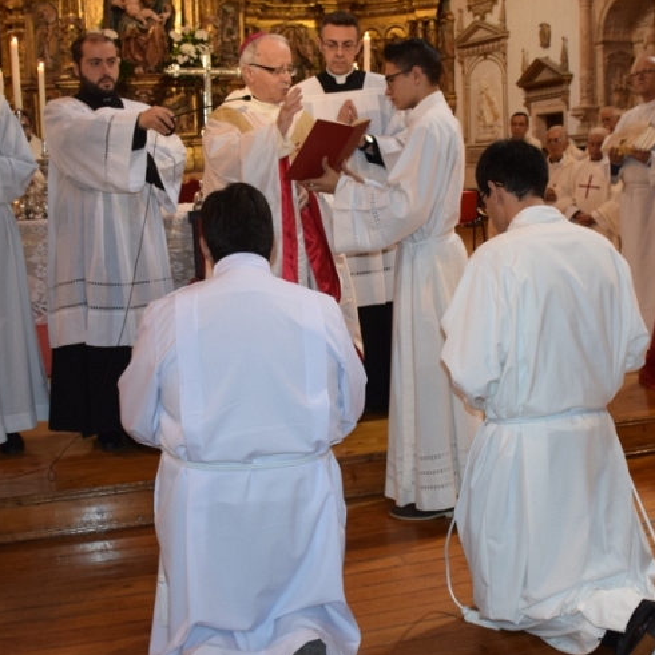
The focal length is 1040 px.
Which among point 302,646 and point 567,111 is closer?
point 302,646

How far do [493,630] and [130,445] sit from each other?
7.84 feet

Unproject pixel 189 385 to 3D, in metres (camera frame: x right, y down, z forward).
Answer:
(-0.36, 0.15, 2.70)

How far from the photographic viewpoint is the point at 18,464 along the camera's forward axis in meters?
4.97

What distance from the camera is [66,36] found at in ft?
48.1

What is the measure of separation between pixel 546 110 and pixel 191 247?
9.87 metres

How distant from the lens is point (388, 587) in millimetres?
3810

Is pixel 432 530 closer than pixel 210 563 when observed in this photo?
No

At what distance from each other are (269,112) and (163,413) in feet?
8.30

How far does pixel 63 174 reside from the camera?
5021 mm

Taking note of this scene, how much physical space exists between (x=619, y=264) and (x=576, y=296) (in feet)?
0.66

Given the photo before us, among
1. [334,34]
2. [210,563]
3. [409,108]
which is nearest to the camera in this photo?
[210,563]

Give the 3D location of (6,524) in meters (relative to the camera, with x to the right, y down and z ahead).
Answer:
(-1.35, 0.83, 4.44)

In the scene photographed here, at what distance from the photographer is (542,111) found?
14.9 metres

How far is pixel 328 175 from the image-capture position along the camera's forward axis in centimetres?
428

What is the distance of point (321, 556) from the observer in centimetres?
286

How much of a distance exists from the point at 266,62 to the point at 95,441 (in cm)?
210

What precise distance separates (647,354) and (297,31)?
11633mm

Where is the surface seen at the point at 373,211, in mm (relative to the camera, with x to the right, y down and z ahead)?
(186, -466, 4182)

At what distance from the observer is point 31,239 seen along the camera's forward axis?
6.91 meters

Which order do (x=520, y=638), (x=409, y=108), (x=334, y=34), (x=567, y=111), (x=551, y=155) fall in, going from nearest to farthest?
(x=520, y=638) → (x=409, y=108) → (x=334, y=34) → (x=551, y=155) → (x=567, y=111)

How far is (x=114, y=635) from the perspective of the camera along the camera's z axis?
351cm

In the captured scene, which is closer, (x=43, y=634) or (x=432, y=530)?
(x=43, y=634)
